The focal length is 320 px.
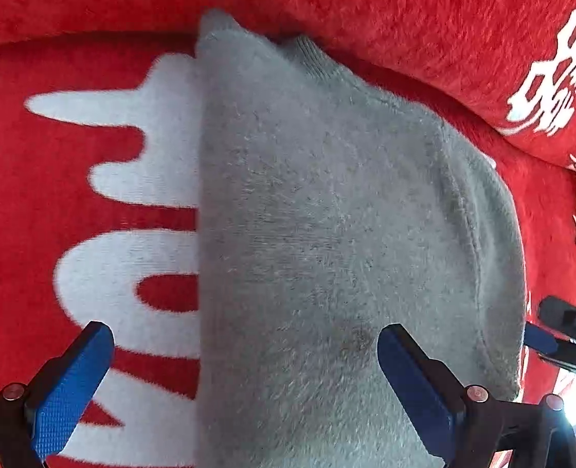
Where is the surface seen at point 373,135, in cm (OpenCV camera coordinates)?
(4.6, -5.2, 16.0)

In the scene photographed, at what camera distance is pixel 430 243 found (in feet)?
0.518

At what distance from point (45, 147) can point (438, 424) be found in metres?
0.201

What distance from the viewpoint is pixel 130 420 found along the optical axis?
121 mm

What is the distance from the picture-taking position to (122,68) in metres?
0.146

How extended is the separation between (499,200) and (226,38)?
0.631 ft

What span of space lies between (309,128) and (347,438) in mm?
138

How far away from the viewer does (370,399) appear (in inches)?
4.78

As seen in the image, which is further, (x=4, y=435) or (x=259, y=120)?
(x=259, y=120)

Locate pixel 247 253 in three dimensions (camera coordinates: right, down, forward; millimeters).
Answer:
(-15, 8, 122)

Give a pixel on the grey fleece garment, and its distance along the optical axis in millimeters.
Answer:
(324, 273), 129 millimeters

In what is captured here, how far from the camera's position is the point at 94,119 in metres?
0.137

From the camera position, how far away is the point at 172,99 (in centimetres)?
15.5

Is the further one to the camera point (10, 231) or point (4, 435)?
point (10, 231)

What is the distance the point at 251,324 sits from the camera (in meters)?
0.116

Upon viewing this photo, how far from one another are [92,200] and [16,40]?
115mm

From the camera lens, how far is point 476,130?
0.854 feet

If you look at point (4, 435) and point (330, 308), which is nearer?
point (4, 435)
